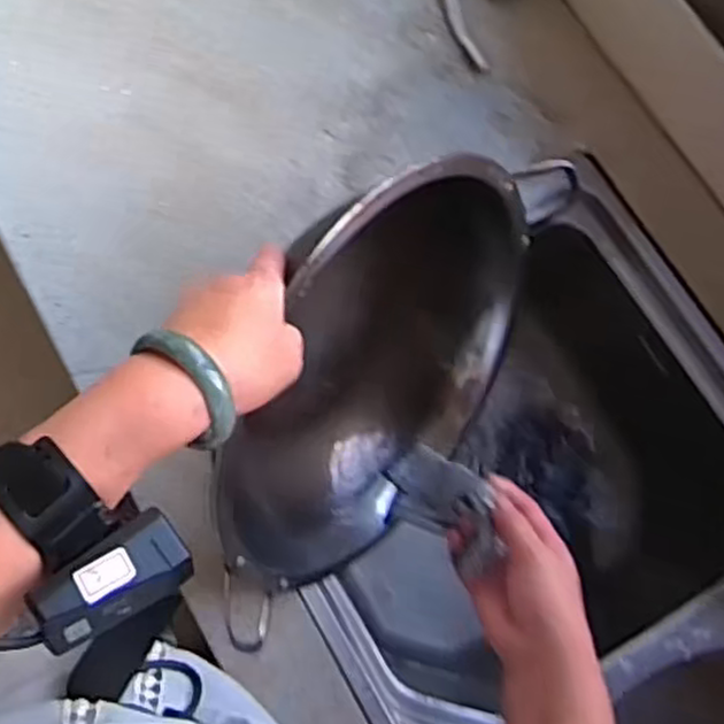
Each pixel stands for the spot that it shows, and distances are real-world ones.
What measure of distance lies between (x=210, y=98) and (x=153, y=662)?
1.661 feet

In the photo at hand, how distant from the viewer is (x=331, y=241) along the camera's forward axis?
18.58 inches

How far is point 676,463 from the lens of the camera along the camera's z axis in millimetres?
835

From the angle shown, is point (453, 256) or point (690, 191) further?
point (690, 191)

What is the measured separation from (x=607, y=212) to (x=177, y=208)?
0.40 meters

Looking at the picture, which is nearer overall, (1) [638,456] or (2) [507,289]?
(2) [507,289]

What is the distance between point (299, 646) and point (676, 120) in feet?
1.89

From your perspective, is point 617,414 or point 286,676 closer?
point 286,676

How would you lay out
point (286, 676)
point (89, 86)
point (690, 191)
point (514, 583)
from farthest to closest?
point (690, 191), point (89, 86), point (286, 676), point (514, 583)

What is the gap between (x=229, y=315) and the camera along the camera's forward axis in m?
0.43

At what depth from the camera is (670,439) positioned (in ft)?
2.74

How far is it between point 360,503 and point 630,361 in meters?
0.34

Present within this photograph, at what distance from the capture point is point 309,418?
28.69 inches

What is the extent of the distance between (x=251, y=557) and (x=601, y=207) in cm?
47.3

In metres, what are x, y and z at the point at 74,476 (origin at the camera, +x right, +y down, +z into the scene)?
(-0.130, 0.051, 0.355)

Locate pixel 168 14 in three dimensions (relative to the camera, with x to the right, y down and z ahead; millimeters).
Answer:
(-193, -347, 763)

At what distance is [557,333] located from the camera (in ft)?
3.09

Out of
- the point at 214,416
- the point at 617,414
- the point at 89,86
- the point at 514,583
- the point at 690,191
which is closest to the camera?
the point at 214,416

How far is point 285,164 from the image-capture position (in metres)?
0.73

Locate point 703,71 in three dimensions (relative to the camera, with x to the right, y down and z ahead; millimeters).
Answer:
(290, -252, 729)

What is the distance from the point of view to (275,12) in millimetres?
775

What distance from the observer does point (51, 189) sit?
702 mm

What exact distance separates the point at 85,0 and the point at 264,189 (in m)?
0.27
